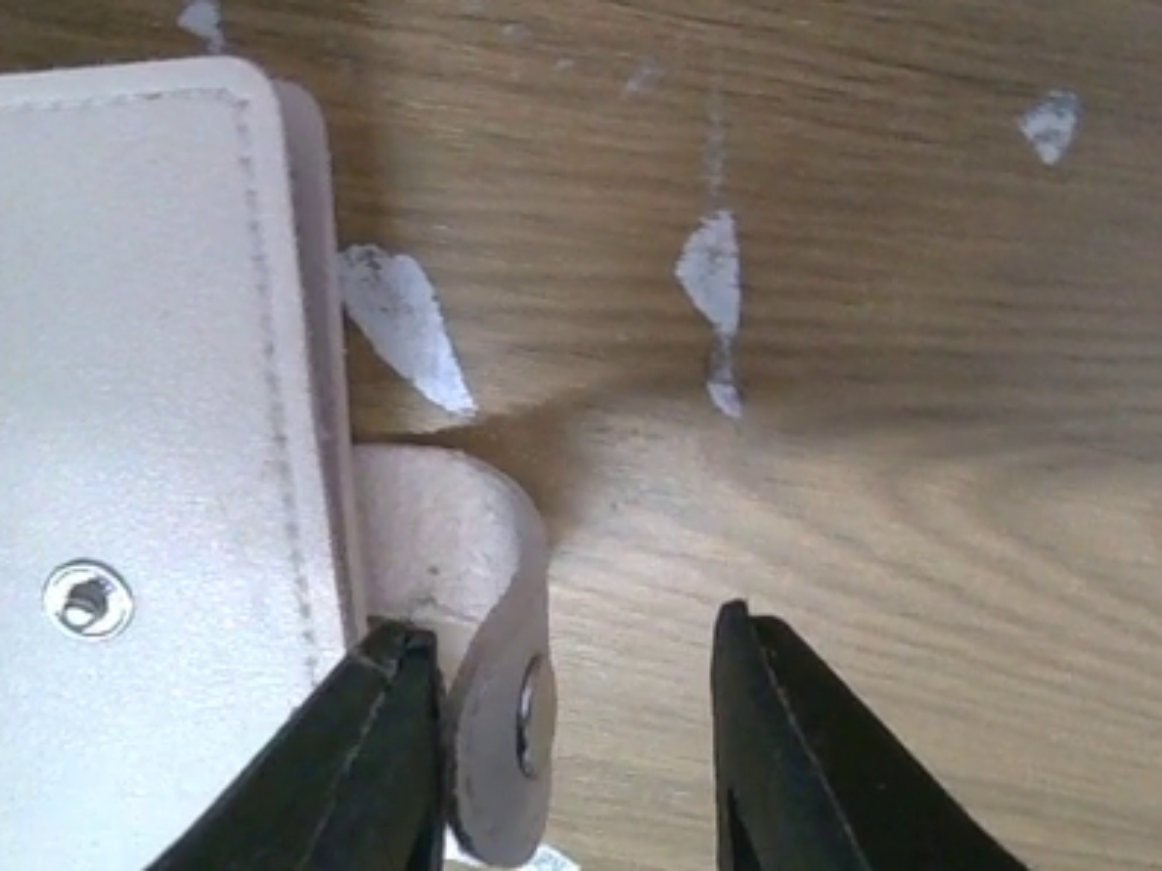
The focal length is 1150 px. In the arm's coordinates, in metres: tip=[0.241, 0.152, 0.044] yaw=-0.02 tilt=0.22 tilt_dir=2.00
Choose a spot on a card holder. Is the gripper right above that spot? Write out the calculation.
Card holder: pixel (30, 520)
Going straight down, the gripper lands at: (608, 501)
Gap right in the picture ≈ -0.056 m
Gap up in the picture ≈ 0.005 m
Picture right, in the arm's axes = (cos(yaw), sin(yaw)) = (cos(-0.02), sin(-0.02)) = (1.000, -0.020)
Picture up, in the arm's axes = (-sin(yaw), cos(yaw)) = (0.020, 1.000)
Move = gap right × picture right + gap up × picture up = -0.056 × (1.000, -0.020) + 0.005 × (0.020, 1.000) = (-0.056, 0.006) m
New position = tip + move = (0.241, 0.152) + (-0.056, 0.006) = (0.185, 0.158) m
Length of the move = √((-0.056)² + 0.006²) = 0.056 m
Lined up (within 0.02 m)? 0.056 ≥ 0.02, so no
